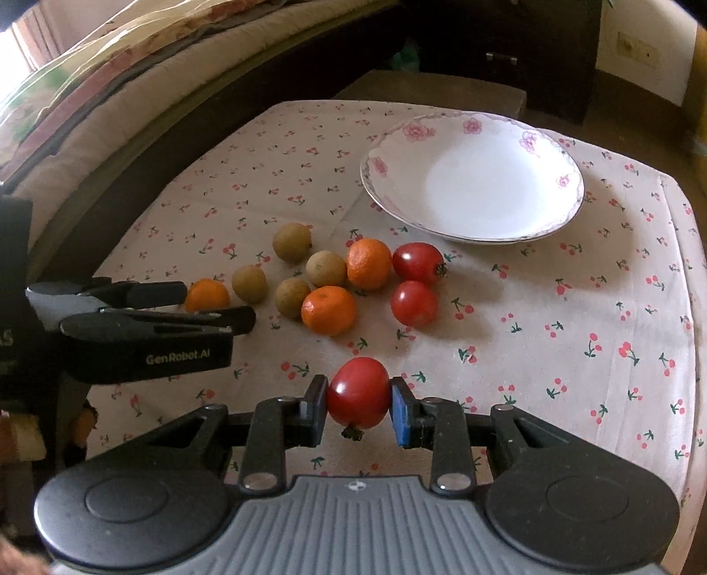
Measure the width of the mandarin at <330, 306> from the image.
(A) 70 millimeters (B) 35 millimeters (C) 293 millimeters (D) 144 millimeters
B

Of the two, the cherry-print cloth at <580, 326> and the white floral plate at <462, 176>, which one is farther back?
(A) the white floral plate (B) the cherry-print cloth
A

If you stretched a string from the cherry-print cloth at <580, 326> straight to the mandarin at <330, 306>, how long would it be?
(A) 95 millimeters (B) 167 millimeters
B

